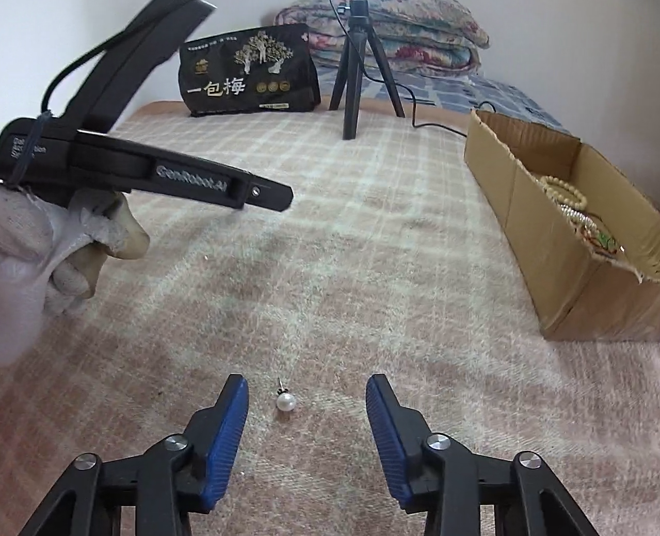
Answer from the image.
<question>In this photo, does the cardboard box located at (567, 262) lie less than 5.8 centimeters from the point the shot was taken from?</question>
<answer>no</answer>
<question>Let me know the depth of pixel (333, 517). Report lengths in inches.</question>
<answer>3.7 inches</answer>
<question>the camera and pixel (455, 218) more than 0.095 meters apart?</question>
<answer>yes</answer>
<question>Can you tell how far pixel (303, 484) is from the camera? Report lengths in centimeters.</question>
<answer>10.5 centimeters</answer>
